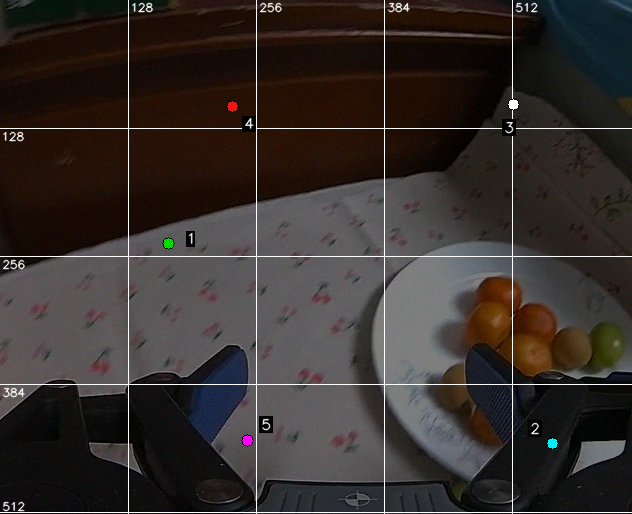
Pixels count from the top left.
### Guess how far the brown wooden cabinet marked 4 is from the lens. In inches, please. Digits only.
13

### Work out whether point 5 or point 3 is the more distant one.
point 3

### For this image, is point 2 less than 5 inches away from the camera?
Yes.

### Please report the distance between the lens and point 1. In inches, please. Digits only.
14

